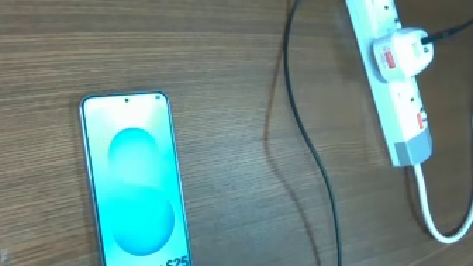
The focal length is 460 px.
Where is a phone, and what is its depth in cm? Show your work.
Position in the image: (127, 121)
Opposite edges: (93, 198), (180, 186)
Size in the image = √((180 − 93)² + (198 − 186)²) = 88 px
Physical size ≈ 6.8 cm
Depth = focal length × physical size ÷ size in the image = 460 × 6.8 ÷ 88 = 35.5 cm
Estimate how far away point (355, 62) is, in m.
0.503
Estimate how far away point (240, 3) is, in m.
0.419
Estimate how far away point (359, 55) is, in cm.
50.7
